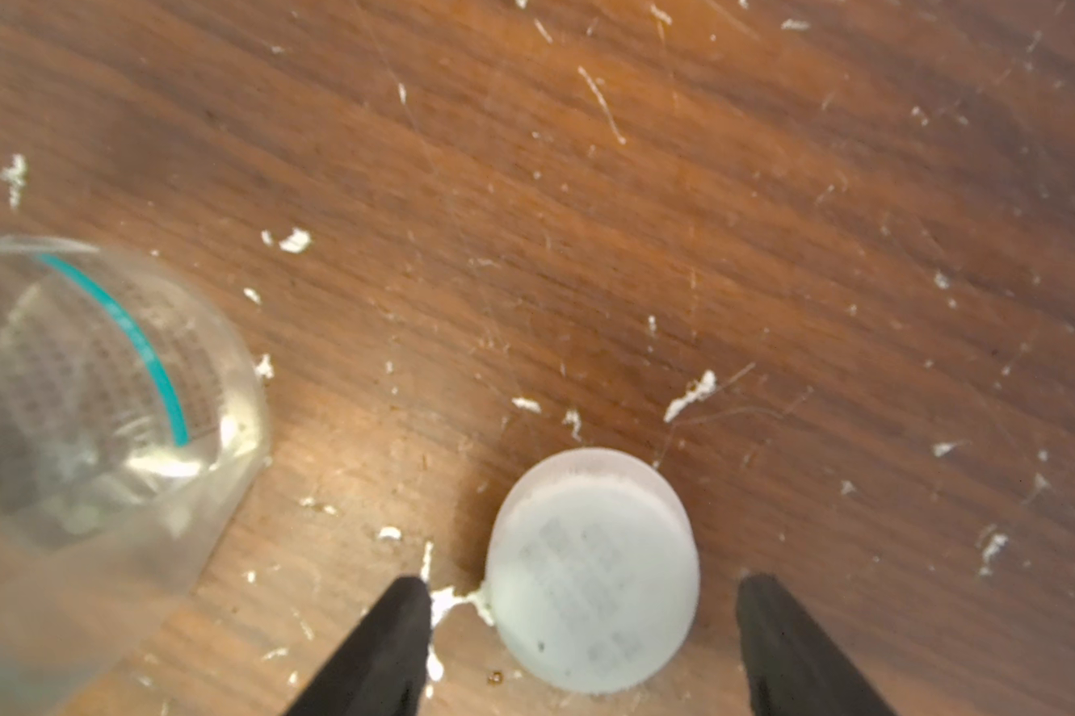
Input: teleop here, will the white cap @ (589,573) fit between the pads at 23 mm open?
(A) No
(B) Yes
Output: (A)
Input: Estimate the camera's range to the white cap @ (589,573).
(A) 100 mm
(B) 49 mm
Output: (A)
